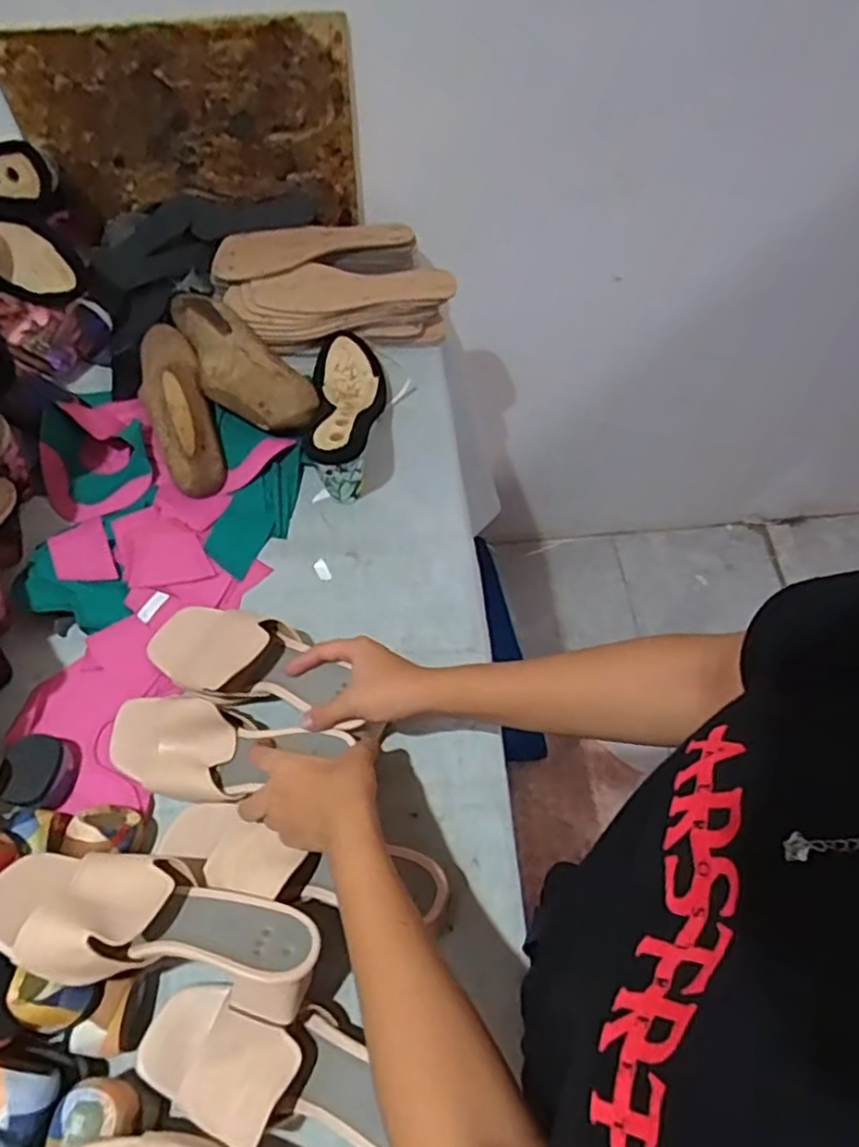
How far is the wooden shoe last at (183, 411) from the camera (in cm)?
76.6
